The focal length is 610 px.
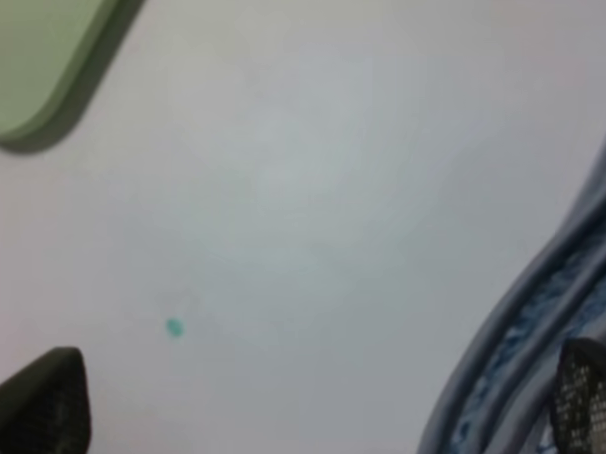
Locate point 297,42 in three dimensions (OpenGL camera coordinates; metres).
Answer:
(-0.002, 0.082, -0.273)

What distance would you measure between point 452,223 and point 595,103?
0.224 ft

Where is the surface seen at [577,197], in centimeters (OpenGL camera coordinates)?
(10.2, 1.1, -22.9)

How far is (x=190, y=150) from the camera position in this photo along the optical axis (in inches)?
11.23

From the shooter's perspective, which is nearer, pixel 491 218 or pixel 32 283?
pixel 491 218

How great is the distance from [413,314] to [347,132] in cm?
8.1

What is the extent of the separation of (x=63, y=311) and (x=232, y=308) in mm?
88

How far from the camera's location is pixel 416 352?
0.789 feet

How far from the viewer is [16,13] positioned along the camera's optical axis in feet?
1.07

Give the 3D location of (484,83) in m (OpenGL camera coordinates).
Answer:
(0.071, 0.056, -0.241)

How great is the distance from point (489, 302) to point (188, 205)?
5.47 inches

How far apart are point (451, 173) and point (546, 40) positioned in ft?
0.20

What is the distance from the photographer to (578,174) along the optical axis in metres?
0.23

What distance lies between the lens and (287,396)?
25.5cm

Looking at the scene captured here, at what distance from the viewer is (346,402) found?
0.810 ft

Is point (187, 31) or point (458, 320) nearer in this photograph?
point (458, 320)

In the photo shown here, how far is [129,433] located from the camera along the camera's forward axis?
10.81 inches

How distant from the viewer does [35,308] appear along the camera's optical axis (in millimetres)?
299

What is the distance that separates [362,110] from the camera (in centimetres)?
25.9

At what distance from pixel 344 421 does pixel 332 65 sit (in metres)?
0.15
